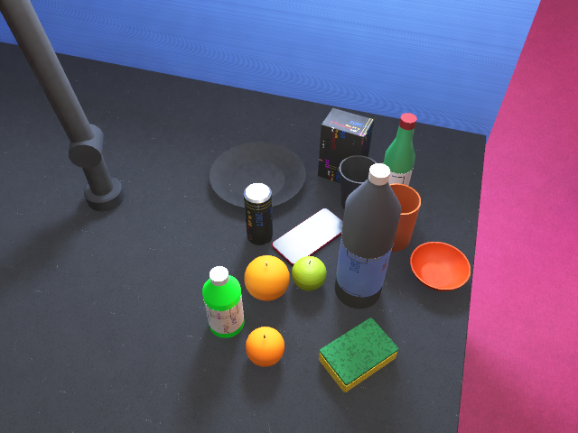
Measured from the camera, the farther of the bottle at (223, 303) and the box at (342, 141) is the box.
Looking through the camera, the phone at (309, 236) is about 107.0cm away.
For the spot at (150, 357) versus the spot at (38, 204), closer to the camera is the spot at (150, 357).
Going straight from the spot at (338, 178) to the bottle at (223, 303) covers 45.6cm.
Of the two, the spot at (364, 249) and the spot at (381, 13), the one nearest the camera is the spot at (364, 249).
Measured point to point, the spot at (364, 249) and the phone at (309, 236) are 24.8cm apart.
